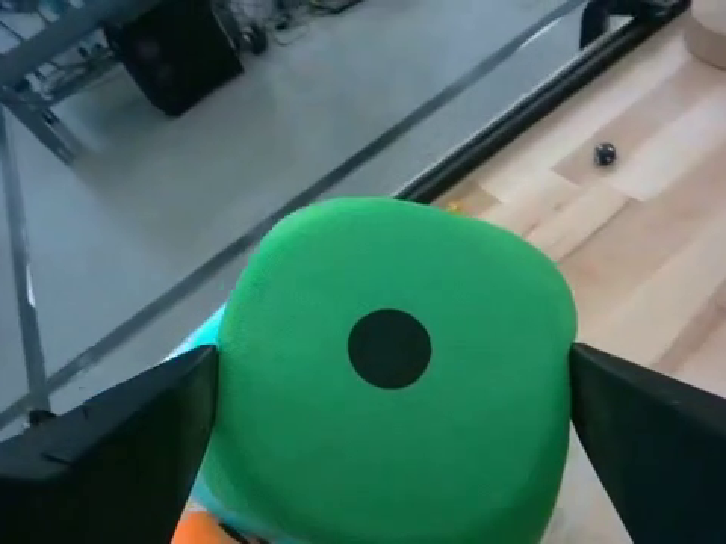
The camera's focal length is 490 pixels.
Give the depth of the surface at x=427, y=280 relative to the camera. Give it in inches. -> 4 inches.
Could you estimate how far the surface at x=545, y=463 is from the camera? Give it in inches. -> 4 inches.
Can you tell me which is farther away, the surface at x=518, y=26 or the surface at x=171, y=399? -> The surface at x=518, y=26.
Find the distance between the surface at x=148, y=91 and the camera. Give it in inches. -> 101 inches.
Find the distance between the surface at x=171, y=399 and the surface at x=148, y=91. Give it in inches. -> 113 inches.
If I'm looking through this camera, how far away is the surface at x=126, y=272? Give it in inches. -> 76 inches.
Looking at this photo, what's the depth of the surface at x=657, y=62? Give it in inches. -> 19 inches.
